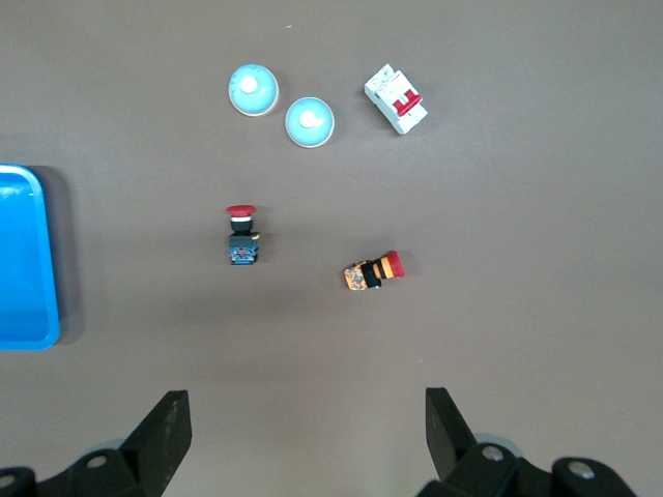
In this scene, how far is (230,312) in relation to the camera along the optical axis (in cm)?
58.5

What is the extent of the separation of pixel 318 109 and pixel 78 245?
15.57 inches

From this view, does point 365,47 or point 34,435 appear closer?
point 365,47

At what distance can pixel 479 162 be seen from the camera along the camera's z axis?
53.6 cm

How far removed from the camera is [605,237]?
549mm

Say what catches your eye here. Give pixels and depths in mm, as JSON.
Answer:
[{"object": "blue tray", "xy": [41, 260], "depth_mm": 544}]

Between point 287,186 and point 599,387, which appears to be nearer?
point 287,186

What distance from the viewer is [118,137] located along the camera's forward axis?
54.3cm

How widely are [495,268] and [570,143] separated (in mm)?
192

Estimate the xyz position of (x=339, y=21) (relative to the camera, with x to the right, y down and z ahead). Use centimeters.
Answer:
(0.7, -29.4, 51.0)

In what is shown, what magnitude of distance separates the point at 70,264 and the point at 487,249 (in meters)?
0.597

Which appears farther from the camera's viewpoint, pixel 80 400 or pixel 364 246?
pixel 80 400

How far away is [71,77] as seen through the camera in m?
0.531

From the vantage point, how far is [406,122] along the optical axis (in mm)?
479

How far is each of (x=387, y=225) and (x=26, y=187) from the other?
50.8cm

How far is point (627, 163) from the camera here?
53.0 centimetres

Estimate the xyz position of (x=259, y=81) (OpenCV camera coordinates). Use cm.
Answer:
(-9.2, -20.8, 49.2)

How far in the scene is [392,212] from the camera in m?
0.552
